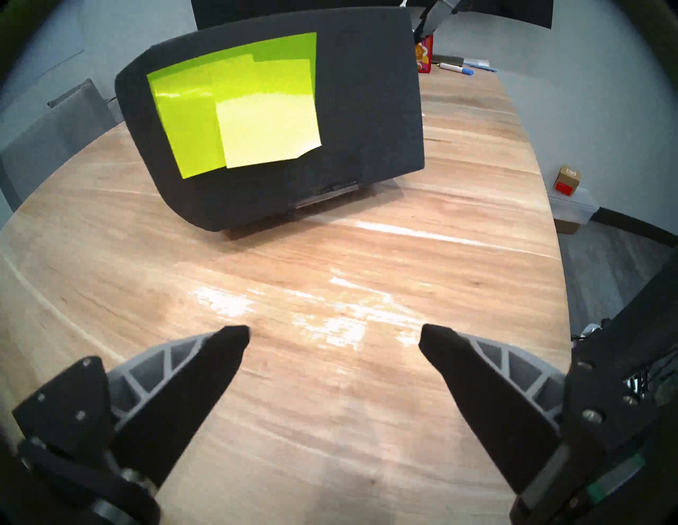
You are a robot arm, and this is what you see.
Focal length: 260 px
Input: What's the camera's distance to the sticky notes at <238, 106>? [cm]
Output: 17.9 cm
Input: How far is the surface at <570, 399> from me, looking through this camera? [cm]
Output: 4.7 cm
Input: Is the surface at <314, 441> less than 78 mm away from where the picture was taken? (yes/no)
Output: No
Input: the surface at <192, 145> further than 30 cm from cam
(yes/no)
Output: No
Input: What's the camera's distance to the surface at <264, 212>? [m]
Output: 0.226 m
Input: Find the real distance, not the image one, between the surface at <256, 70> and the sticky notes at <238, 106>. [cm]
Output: 3.1 cm
